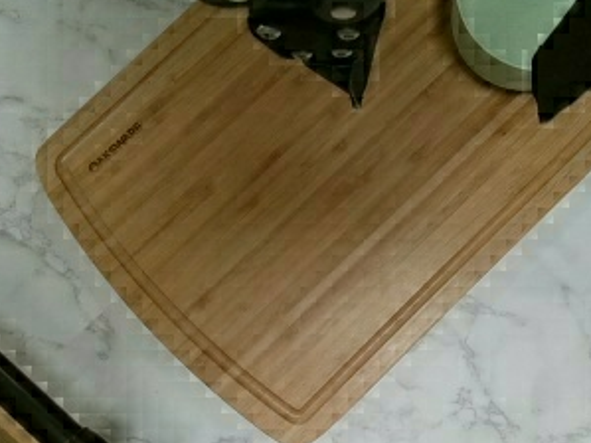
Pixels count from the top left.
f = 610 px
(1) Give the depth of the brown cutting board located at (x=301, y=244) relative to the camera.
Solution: 44.6 centimetres
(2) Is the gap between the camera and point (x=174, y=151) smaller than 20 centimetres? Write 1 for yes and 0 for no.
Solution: 0
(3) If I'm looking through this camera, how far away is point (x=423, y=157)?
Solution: 44.8 centimetres
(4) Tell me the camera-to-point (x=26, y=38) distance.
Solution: 49.2 centimetres
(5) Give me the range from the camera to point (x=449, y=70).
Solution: 45.4 centimetres
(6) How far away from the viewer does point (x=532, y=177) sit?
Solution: 44.2 centimetres
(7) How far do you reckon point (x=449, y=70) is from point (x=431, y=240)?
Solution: 13.0 centimetres
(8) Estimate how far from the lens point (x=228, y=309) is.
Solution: 44.3 centimetres
